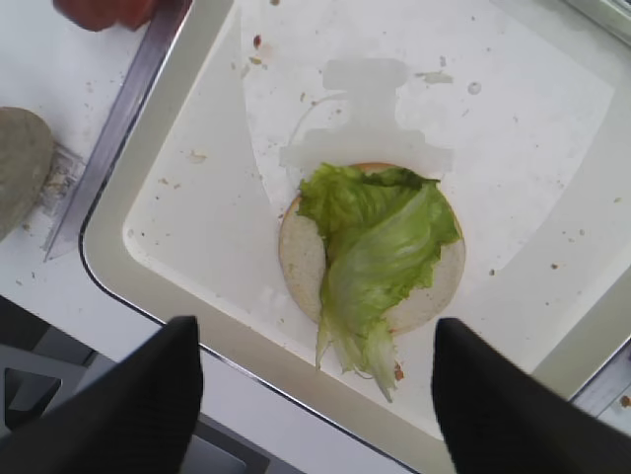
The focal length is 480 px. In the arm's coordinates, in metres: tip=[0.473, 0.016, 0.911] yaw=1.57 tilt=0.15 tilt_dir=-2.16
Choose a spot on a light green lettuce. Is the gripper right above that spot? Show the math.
Light green lettuce: pixel (380, 247)
Where the gripper would land: (346, 226)
Error right in the image: about 0.016 m
Error up in the image: about -0.006 m
Image right, in the arm's axes = (cos(yaw), sin(yaw)) = (cos(1.57), sin(1.57)) = (0.001, 1.000)
Image up, in the arm's axes = (-sin(yaw), cos(yaw)) = (-1.000, 0.001)
Move = error right * image right + error up * image up = 0.016 * (0.001, 1.000) + (-0.006) * (-1.000, 0.001) = (0.006, 0.016) m
Target = tip + move = (0.473, 0.016) + (0.006, 0.016) = (0.479, 0.032) m
Length of the move = sqrt(0.006^2 + 0.016^2) = 0.017 m
Lined up (within 0.02 m)? 0.017 < 0.02, so yes
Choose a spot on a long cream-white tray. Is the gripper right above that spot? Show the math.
Long cream-white tray: pixel (187, 207)
Where the gripper would land: (346, 226)
Error right in the image: about -0.087 m
Error up in the image: about -0.002 m
Image right, in the arm's axes = (cos(yaw), sin(yaw)) = (cos(1.57), sin(1.57)) = (0.001, 1.000)
Image up, in the arm's axes = (-sin(yaw), cos(yaw)) = (-1.000, 0.001)
Move = error right * image right + error up * image up = -0.087 * (0.001, 1.000) + (-0.002) * (-1.000, 0.001) = (0.002, -0.087) m
Target = tip + move = (0.473, 0.016) + (0.002, -0.087) = (0.475, -0.071) m
Length of the move = sqrt(0.002^2 + (-0.087)^2) = 0.087 m
Lined up (within 0.02 m)? 0.087 >= 0.02, so no
